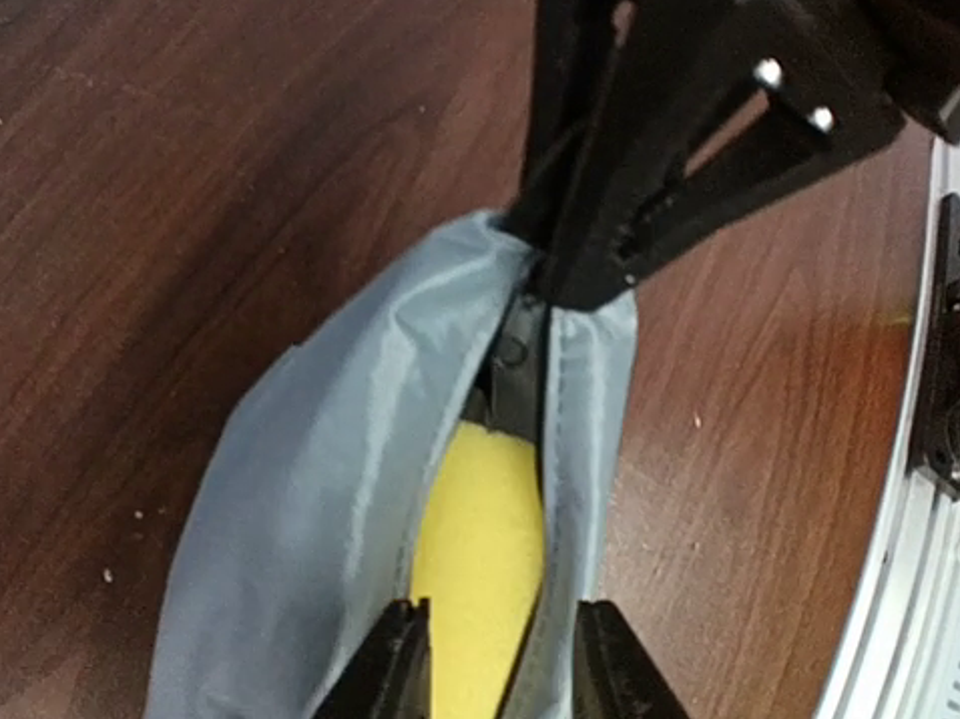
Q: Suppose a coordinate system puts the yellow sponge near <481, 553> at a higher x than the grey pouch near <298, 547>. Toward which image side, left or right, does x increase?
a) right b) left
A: a)
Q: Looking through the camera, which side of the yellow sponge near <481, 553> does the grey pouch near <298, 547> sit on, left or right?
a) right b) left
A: b)
